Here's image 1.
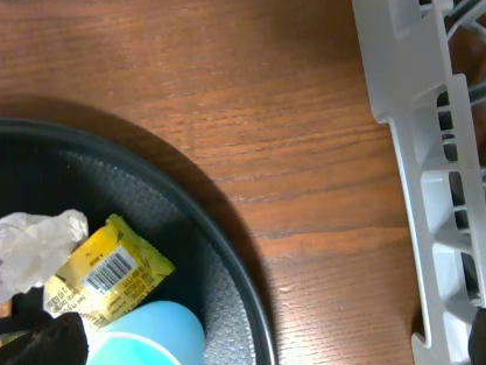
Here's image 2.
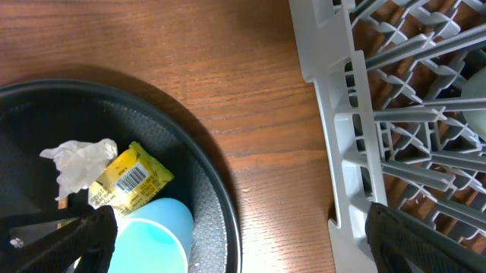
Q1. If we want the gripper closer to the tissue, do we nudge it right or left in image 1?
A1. left

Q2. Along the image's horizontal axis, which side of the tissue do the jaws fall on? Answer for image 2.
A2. right

